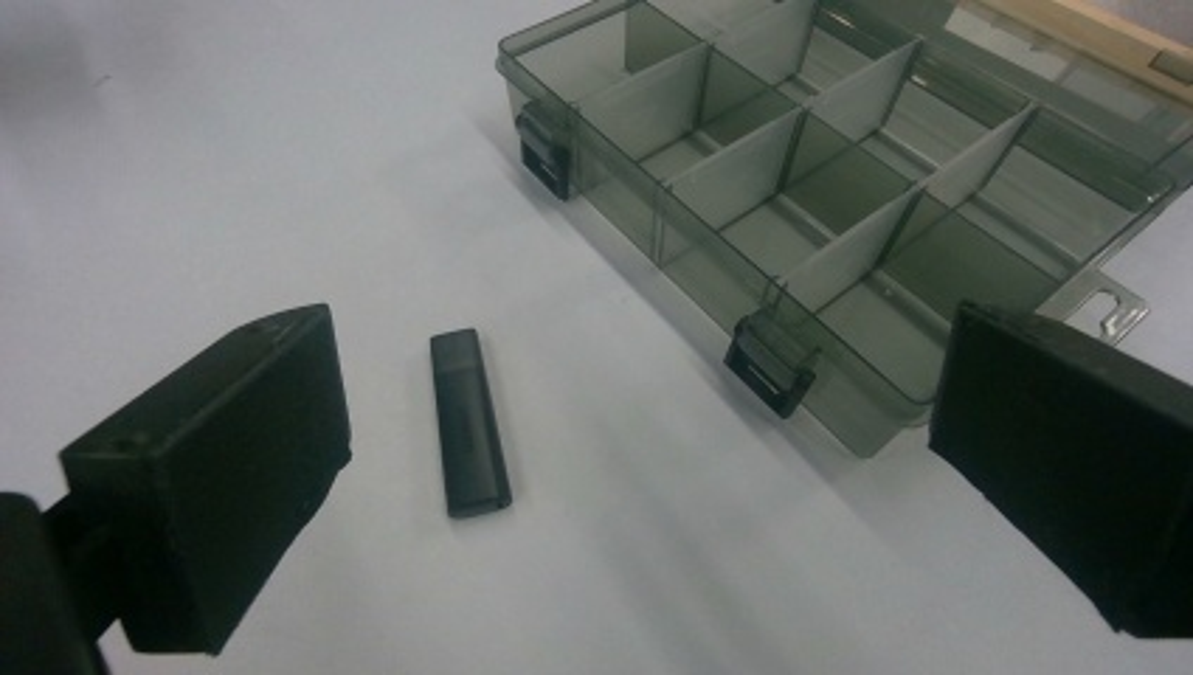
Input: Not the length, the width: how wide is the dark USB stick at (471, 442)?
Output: about 1.6 centimeters
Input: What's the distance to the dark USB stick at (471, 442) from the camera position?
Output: about 17.9 centimeters
